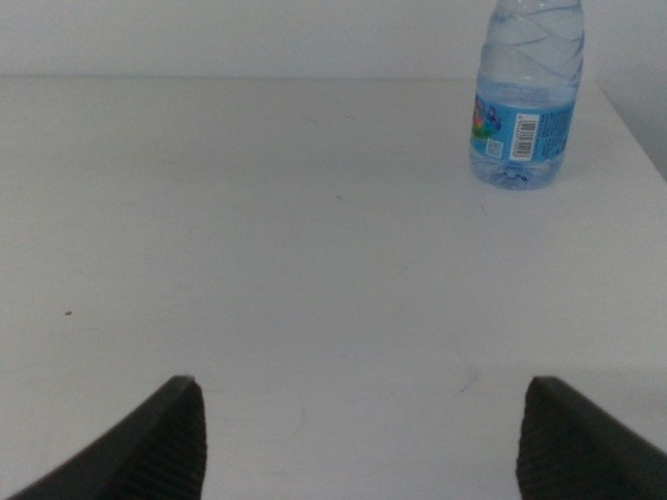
Question: What left/right and up/down correction puts the bottle dead ahead of the jaws?
(1) 0.115 m left, then 0.048 m down
(2) 0.115 m right, then 0.048 m down
(3) 0.115 m left, then 0.048 m up
(4) 0.115 m right, then 0.048 m up
Answer: 4

Question: Measured only along the gripper's pointing direction, how far away from the fingertips is the bottle?
(1) 0.039 m
(2) 0.154 m
(3) 0.306 m
(4) 0.077 m
Answer: 3

